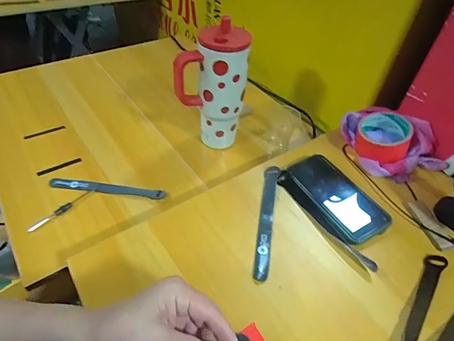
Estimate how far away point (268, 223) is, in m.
0.446
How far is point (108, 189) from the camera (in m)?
0.518
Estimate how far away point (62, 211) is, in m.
0.481
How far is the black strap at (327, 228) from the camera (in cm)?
45.1
